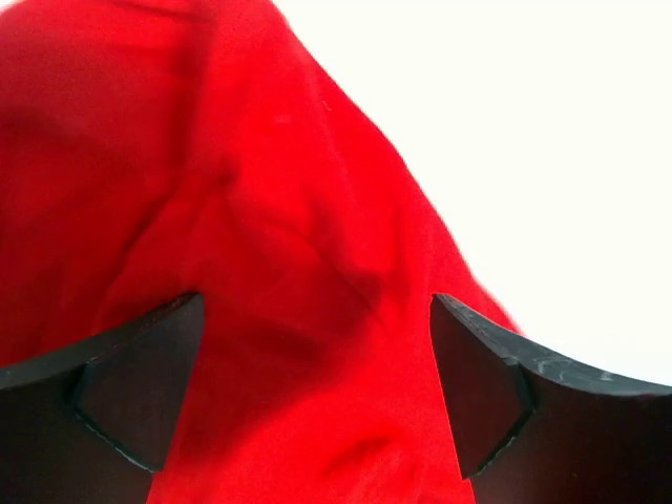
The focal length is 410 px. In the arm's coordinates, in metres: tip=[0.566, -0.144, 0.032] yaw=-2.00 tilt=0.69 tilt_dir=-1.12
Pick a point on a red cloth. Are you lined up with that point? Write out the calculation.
Red cloth: pixel (183, 152)
Going straight down, the gripper lands at: (309, 298)
Error right in the picture ~ -0.036 m
Error up in the picture ~ 0.054 m
Picture right, in the arm's axes = (cos(yaw), sin(yaw)) = (cos(-2.00), sin(-2.00)) = (-0.416, -0.909)
Picture up, in the arm's axes = (-sin(yaw), cos(yaw)) = (0.909, -0.416)
Move = error right * picture right + error up * picture up = -0.036 * (-0.416, -0.909) + 0.054 * (0.909, -0.416) = (0.064, 0.010) m
New position = tip + move = (0.566, -0.144) + (0.064, 0.010) = (0.630, -0.134) m
Length of the move = sqrt(0.064**2 + 0.010**2) = 0.065 m
Lined up (within 0.02 m)? 0.065 >= 0.02, so no
